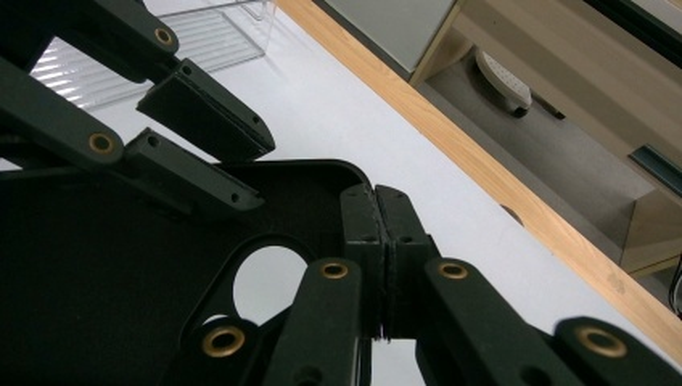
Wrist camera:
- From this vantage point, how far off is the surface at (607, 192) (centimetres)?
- 168 centimetres
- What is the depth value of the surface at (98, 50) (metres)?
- 0.11 metres
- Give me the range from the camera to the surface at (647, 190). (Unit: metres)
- 1.82 metres
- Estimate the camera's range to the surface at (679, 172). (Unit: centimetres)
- 114 centimetres
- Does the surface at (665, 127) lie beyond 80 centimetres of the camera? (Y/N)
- Y
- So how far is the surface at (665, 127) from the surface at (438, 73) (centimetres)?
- 94 centimetres
